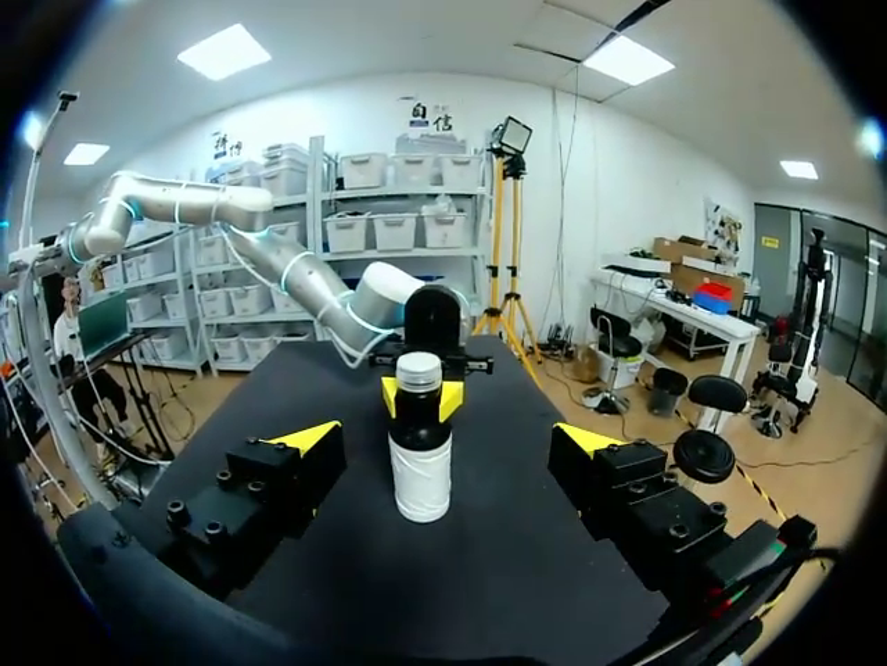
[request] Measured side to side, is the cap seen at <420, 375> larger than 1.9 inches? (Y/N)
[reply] N
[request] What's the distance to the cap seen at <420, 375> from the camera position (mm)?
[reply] The camera is 239 millimeters from the cap seen at <420, 375>.
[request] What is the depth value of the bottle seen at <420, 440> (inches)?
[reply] Around 10 inches.
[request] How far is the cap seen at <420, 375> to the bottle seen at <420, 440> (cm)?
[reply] Approximately 6 centimeters.
